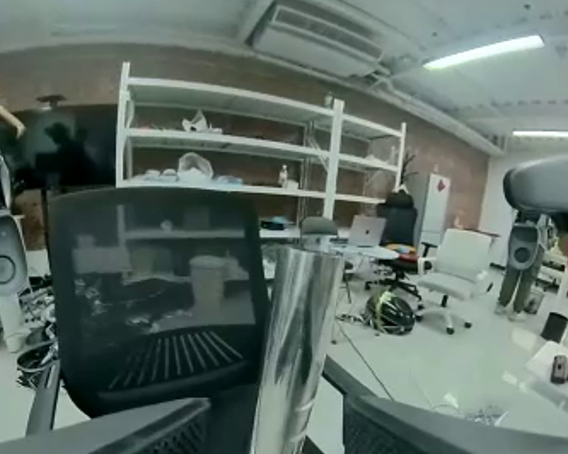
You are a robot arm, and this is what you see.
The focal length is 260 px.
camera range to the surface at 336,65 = 10.0 ft
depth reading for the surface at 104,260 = 1.6 ft
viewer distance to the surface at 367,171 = 12.7 ft
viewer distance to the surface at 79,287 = 1.4 ft
